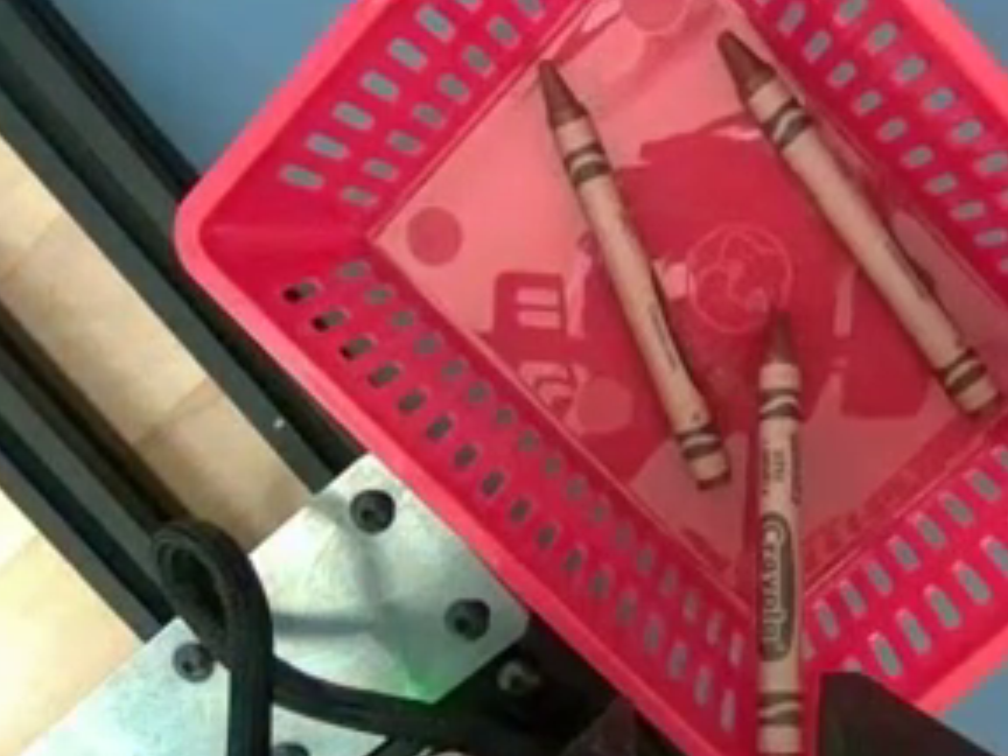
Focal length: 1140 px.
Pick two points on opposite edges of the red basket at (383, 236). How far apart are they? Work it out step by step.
True size ≈ 11.1 cm
Opposite edges: (477, 548), (979, 45)
Size in the image = sqrt((979 - 477)^2 + (548 - 45)^2) = 711 px
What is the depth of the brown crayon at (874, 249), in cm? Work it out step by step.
True size ≈ 9.0 cm
Opposite edges: (726, 37), (985, 407)
Size in the image = sqrt((985 - 726)^2 + (407 - 37)^2) = 452 px
Depth = focal length * true size / size in the image = 1140 * 9.0 / 452 = 22.7 cm
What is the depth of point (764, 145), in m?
0.227
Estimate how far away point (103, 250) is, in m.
0.226
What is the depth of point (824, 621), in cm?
23.4
